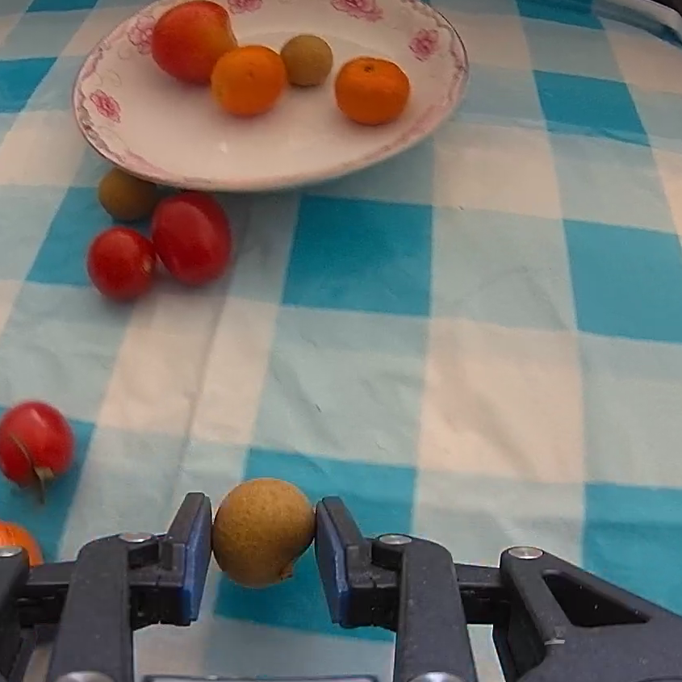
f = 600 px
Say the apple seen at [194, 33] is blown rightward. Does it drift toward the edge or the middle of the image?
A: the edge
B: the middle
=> B
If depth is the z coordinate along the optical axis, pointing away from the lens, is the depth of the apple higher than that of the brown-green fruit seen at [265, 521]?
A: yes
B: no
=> A
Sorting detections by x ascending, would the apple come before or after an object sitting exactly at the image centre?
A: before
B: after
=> A
